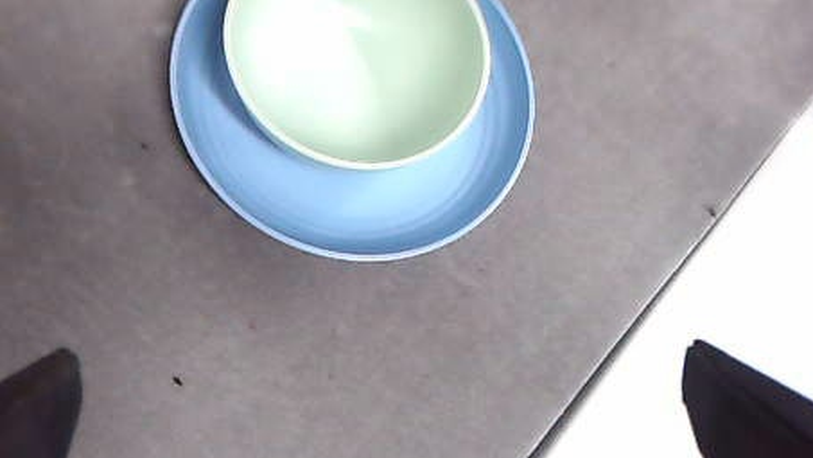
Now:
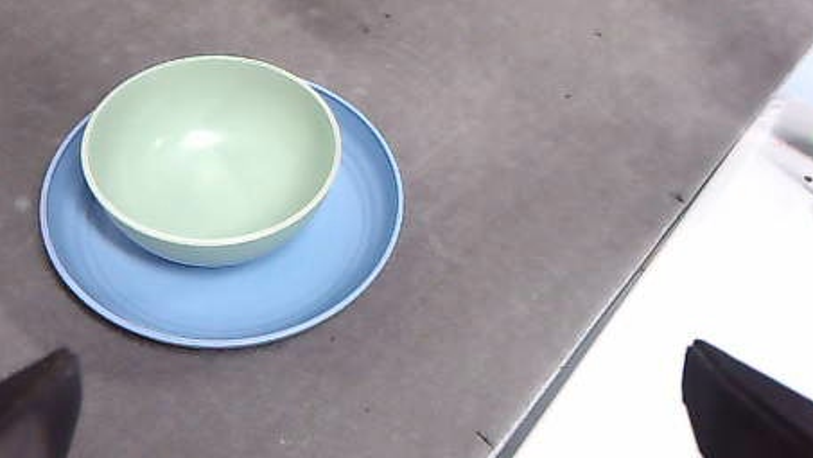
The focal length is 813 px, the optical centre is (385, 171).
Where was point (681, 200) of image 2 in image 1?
[712, 213]
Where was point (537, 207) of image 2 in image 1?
[560, 217]
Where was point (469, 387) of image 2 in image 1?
[467, 437]
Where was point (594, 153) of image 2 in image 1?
[631, 147]
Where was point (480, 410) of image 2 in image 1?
out of view
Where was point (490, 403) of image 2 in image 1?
[487, 456]
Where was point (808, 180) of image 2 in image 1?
out of view
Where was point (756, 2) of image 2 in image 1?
out of view
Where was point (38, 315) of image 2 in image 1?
[7, 338]
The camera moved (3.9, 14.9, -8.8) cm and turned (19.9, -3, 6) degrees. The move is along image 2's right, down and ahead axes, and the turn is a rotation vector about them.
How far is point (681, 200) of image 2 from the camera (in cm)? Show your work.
In image 1: (712, 213)
Lens distortion: small
With the camera's turn undone = (712, 213) rotated by (-19.9, 3, -6) degrees = (809, 476)
Shift in y = 476 - 200 = 276 px
Pixels from centre = 476 - 171 = 305 px
Depth = (focal length * move down - pixels from centre * move ahead) / shift = (813 * 14.9 - 305 * (-8.8)) / 276 = (12113.7 - (-2684)) / 276 = 14797.7 / 276 = 53.6 cm
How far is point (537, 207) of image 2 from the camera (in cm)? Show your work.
In image 1: (560, 217)
Lens distortion: small
With the camera's turn undone = (560, 217) rotated by (-19.9, 3, -6) degrees = (642, 497)
Shift in y = 497 - 207 = 290 px
Pixels from centre = 497 - 171 = 326 px
Depth = (focal length * move down - pixels from centre * move ahead) / shift = (813 * 14.9 - 326 * (-8.8)) / 290 = (12113.7 - (-2868.8)) / 290 = 14982.5 / 290 = 51.7 cm
